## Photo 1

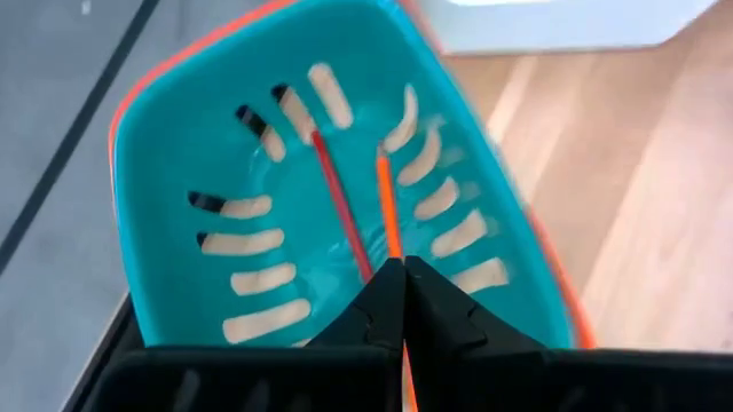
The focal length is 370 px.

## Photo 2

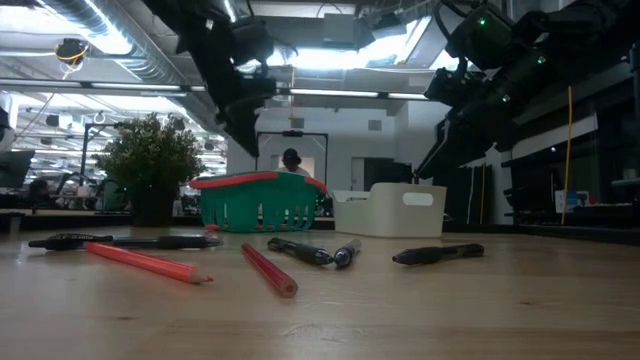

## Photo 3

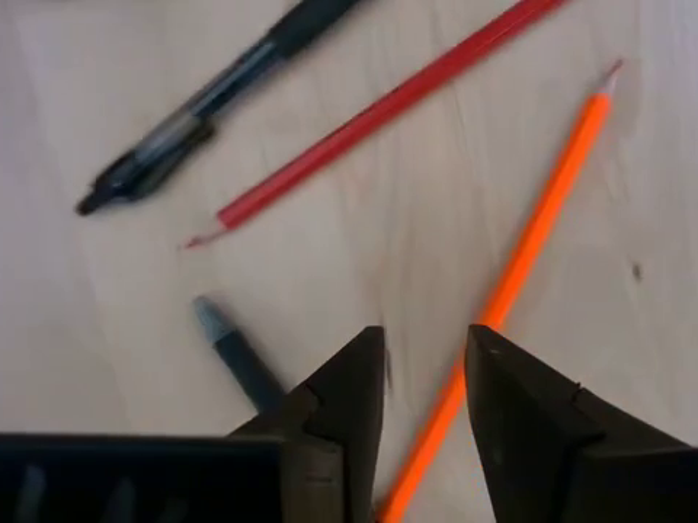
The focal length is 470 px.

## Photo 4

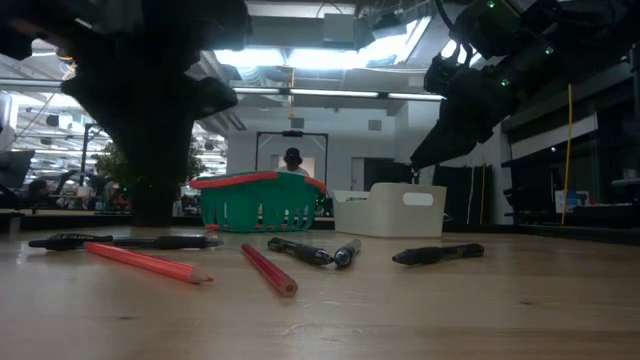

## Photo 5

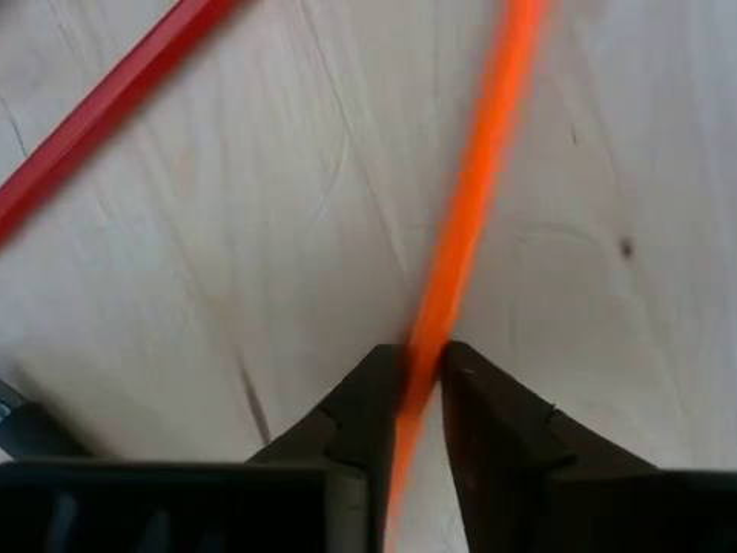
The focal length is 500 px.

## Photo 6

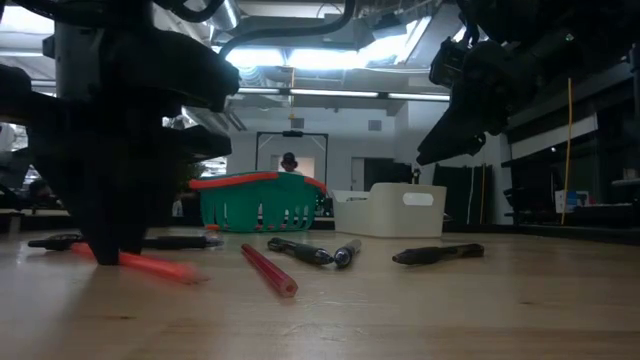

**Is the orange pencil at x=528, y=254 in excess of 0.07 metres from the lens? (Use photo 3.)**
Yes

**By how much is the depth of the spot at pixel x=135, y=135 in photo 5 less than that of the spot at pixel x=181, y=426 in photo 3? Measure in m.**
0.077 metres

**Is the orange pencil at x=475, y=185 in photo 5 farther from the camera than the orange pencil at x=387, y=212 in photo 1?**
No

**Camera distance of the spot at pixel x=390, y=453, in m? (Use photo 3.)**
0.163 metres

